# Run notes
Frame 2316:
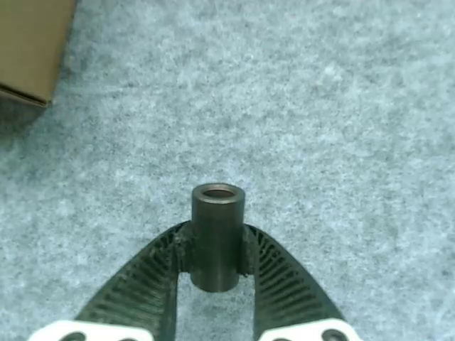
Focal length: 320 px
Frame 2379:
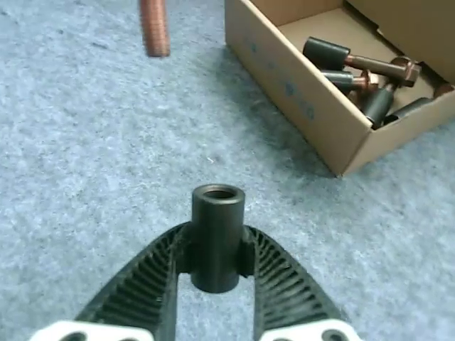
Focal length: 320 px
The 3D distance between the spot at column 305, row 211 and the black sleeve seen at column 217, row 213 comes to 10.3 cm.
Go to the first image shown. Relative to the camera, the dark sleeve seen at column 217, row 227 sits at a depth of 10.8 cm.
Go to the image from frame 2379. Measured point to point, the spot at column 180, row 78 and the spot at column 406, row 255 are 19.7 cm apart.
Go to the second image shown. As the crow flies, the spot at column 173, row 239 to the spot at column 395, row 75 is 20.5 cm.
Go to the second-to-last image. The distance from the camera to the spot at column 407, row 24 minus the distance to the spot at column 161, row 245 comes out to 3.5 cm.
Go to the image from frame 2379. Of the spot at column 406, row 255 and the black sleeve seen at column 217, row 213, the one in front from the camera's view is the black sleeve seen at column 217, row 213.
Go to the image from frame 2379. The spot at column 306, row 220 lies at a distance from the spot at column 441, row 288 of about 8.0 cm.
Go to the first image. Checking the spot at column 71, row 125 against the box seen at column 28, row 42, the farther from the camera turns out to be the spot at column 71, row 125.
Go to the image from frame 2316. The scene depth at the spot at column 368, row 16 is 14.5 cm.
